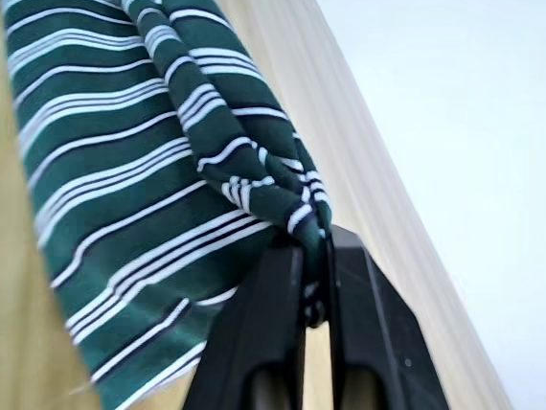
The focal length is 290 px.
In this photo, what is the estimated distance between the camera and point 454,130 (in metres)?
0.621

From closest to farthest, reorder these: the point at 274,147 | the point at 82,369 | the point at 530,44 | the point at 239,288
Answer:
the point at 239,288, the point at 274,147, the point at 82,369, the point at 530,44

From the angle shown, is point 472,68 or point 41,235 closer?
point 41,235

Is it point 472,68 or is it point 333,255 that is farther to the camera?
point 472,68

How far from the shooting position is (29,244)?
0.154m

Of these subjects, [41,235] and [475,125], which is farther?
[475,125]

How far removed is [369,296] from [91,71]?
0.621 feet

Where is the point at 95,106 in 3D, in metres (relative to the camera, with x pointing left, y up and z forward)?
(0.095, 0.052, 0.162)

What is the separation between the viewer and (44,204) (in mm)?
152

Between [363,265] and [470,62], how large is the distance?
734mm

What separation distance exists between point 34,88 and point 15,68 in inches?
0.75

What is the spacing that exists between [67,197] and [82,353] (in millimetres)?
74

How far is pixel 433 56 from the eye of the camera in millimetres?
642

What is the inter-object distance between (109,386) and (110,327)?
2.5 cm

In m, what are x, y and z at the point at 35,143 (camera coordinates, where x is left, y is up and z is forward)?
(0.122, 0.032, 0.157)

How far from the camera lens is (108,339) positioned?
136 millimetres

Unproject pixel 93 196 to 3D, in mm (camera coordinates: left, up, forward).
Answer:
(87, 4, 147)

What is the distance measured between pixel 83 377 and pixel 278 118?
15.1 cm

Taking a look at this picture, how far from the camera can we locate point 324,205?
3.45 inches

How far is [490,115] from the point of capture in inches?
22.76

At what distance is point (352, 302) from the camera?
0.060 metres

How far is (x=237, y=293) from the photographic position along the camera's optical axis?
0.214ft

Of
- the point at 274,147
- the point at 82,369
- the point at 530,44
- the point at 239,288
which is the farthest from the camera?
the point at 530,44
